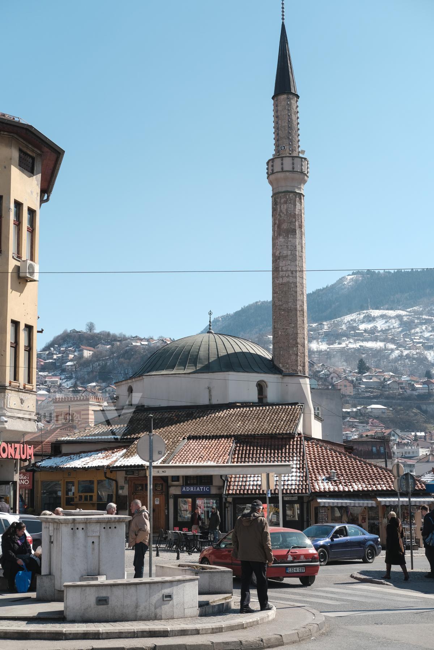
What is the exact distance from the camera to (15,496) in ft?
82.4

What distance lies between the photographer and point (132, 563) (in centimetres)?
2044

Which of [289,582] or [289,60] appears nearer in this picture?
[289,582]

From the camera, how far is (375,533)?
31016mm

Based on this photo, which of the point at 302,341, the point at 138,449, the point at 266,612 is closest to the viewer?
the point at 266,612

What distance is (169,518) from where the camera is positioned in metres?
32.5

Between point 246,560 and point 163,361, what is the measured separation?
3251cm

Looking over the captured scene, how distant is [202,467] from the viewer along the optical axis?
95.6ft

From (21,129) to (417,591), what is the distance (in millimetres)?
16089

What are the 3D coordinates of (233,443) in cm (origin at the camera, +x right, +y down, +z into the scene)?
(74, 520, 3500)

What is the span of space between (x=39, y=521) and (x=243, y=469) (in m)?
12.9

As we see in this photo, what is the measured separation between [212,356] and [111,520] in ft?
103

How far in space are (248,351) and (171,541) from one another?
18.8m

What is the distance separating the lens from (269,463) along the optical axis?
2897 cm

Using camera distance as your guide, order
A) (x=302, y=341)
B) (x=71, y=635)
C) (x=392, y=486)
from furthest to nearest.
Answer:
(x=302, y=341) → (x=392, y=486) → (x=71, y=635)

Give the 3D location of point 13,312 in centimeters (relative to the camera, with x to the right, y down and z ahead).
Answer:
(-573, -36, 2245)

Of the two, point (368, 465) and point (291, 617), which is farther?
point (368, 465)

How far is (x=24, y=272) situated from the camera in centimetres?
2273

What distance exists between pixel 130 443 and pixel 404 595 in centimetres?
2429

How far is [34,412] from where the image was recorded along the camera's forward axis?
23891mm

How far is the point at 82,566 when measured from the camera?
11.2 meters

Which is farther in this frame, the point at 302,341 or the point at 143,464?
the point at 302,341

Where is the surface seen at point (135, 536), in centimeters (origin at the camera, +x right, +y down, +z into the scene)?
(-149, 385, 1451)
